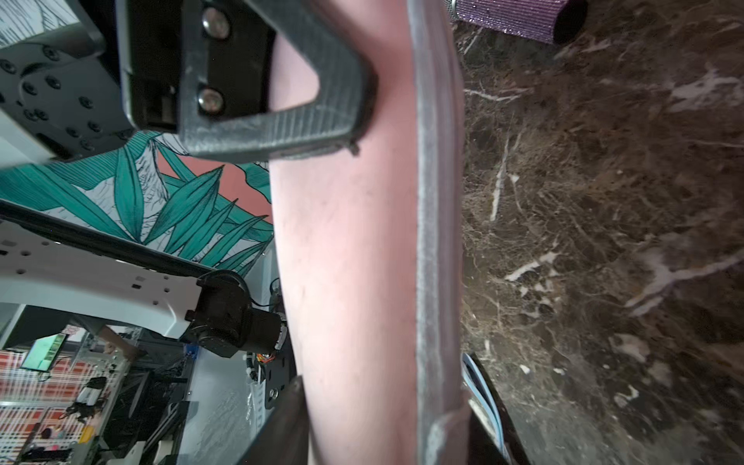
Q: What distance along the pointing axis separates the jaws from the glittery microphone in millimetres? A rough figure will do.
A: roughly 237 mm
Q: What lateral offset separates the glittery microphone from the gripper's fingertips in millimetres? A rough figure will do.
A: right 164 mm
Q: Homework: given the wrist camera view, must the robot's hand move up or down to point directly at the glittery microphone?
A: up
